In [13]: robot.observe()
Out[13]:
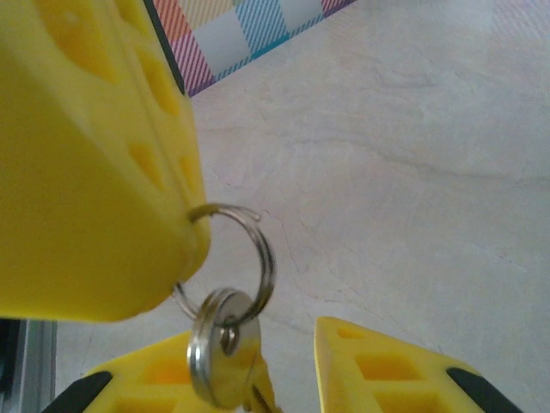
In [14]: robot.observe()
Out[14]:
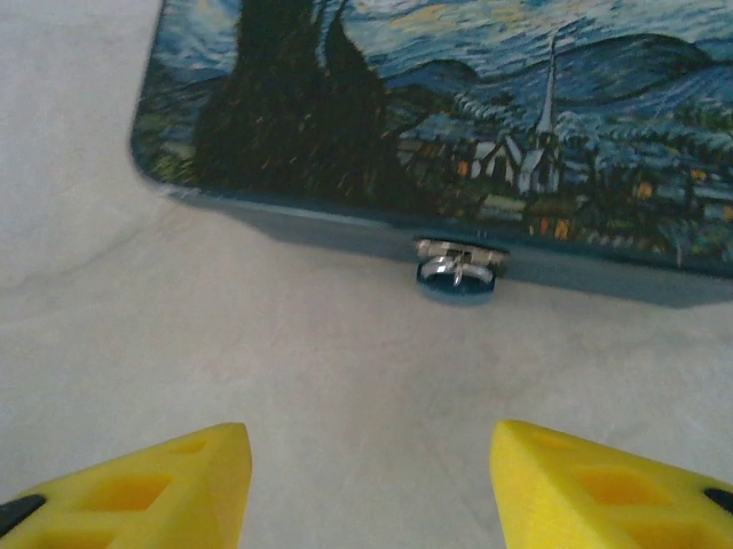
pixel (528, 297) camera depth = 16 centimetres
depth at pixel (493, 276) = 14 centimetres
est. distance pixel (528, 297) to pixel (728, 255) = 8 centimetres
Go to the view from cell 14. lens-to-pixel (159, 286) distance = 19 centimetres
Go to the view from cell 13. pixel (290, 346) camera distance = 23 centimetres
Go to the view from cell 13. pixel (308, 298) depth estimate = 25 centimetres
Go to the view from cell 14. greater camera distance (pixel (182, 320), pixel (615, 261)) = Pixel (182, 320)
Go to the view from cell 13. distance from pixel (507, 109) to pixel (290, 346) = 29 centimetres
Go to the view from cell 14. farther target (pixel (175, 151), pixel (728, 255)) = Pixel (175, 151)
